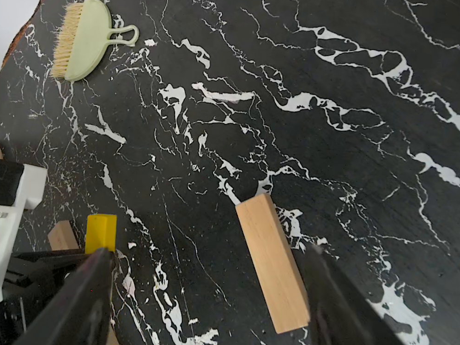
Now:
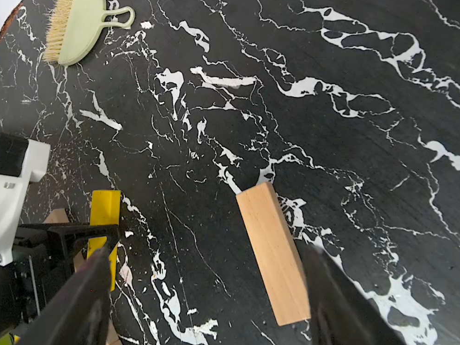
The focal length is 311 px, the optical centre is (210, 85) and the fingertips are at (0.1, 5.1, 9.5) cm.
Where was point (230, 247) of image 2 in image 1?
[230, 258]
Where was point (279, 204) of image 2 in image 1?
[276, 215]
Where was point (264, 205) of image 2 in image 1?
[263, 215]
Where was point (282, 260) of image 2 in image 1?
[280, 269]
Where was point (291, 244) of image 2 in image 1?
[288, 253]
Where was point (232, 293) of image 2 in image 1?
[232, 302]
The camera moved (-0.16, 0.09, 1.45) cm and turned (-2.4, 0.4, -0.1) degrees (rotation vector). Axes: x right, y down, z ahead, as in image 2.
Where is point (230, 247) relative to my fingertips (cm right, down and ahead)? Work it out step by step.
Match in image 1: (230, 258)
Lens distortion: small
With the camera's turn undone = (230, 258) rotated by (2.4, -0.4, 0.1) degrees = (227, 241)
Parallax in y = 241 - 247 = -6 px, too small to triangulate
Depth by eye ≈ 26.6 cm
Right of the camera ≈ 1.8 cm
Down from the camera ≈ 13.0 cm
From the fingertips = (right, down, depth) - fingertips = (1.8, 13.0, 26.6) - (0.1, 5.1, 9.5) = (1.7, 7.9, 17.1) cm
Between the fingers? no
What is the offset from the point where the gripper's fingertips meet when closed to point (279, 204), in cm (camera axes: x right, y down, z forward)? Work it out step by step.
Match in image 1: (276, 215)
Lens distortion: small
With the camera's turn undone = (276, 215) rotated by (2.4, -0.4, 0.1) degrees = (272, 200)
Parallax in x = 272 - 279 = -7 px, too small to triangulate
Depth by eye ≈ 24.6 cm
Right of the camera ≈ 5.5 cm
Down from the camera ≈ 8.8 cm
From the fingertips = (right, down, depth) - fingertips = (5.5, 8.8, 24.6) - (0.1, 5.1, 9.5) = (5.4, 3.7, 15.1) cm
Between the fingers? no
